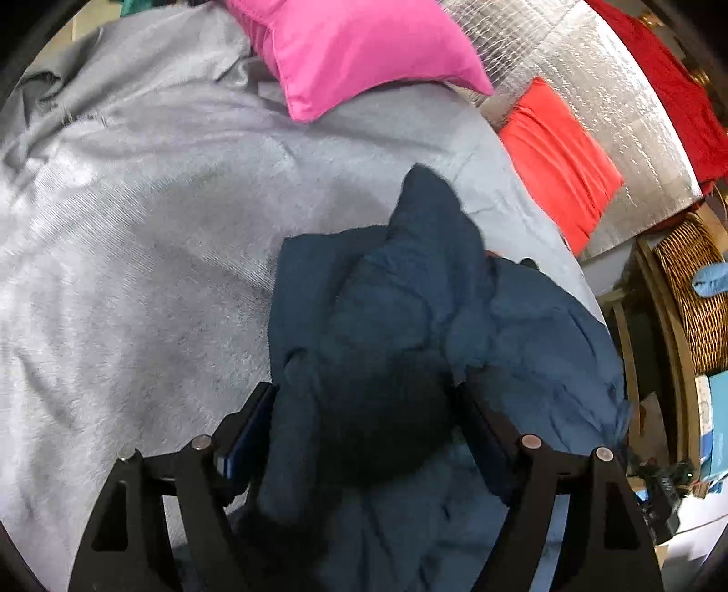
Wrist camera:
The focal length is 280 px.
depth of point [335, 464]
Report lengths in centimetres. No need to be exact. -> About 9 cm.
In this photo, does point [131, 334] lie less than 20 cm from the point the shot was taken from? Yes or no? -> Yes.
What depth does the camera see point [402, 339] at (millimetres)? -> About 110 mm.
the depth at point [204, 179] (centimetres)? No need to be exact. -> About 14 cm.
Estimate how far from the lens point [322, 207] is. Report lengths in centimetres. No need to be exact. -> About 19 cm.
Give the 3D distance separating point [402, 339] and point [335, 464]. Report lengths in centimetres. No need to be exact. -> About 6 cm.
